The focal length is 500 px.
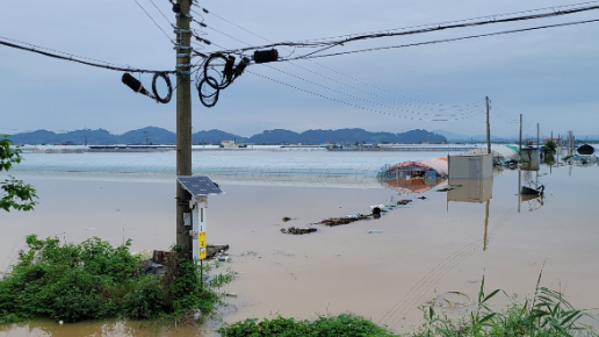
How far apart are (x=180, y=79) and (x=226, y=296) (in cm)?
366

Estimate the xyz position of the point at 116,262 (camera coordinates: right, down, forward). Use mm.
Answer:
(-3164, 1625, 8744)

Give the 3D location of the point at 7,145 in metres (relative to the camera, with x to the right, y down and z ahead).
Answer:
(-3.03, -0.23, 5.33)

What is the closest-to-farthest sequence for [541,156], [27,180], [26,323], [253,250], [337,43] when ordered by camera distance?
[26,323] < [337,43] < [253,250] < [27,180] < [541,156]

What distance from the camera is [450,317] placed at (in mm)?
7129

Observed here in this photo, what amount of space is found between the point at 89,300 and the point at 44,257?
2.09 m

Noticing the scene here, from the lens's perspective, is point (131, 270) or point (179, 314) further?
point (131, 270)

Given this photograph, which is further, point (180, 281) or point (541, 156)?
point (541, 156)

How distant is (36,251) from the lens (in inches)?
391

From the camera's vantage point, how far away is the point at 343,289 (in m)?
8.73

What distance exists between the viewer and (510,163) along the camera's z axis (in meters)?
53.2

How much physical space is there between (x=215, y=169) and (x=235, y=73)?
27.0 meters

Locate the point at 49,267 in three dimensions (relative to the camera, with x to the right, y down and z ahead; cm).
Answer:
(-406, 162, 823)

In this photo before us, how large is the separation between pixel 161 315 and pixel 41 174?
117ft

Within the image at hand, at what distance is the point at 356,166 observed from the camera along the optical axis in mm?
35337

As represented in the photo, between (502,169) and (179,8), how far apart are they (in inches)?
1723

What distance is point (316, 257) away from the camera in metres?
11.3

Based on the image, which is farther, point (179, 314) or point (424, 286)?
point (424, 286)

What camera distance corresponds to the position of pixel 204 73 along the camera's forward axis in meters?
8.93

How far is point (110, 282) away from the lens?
26.6 feet

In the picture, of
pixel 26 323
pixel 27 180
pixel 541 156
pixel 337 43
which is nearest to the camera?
pixel 26 323

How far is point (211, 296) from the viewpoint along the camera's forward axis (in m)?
7.93

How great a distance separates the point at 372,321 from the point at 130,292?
373cm
